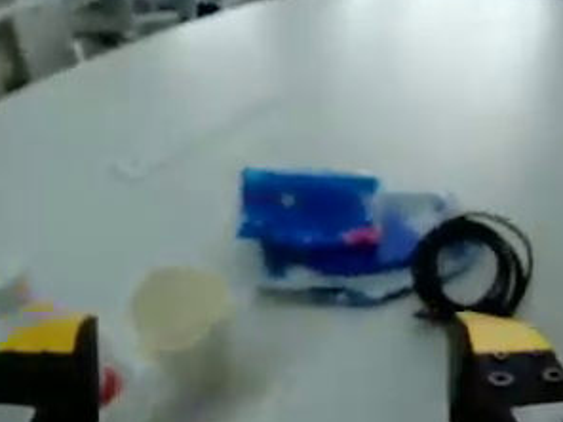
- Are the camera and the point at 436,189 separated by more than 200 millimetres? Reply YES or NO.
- YES.
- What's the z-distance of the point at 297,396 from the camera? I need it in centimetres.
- Estimated at 28.1 centimetres.
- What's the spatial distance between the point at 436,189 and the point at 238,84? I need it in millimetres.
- Looks like 423 millimetres.
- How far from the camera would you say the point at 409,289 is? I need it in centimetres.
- It's roughly 34.3 centimetres from the lens.
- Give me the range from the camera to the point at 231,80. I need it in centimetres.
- I'd say 73.2 centimetres.
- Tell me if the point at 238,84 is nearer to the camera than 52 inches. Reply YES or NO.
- YES.
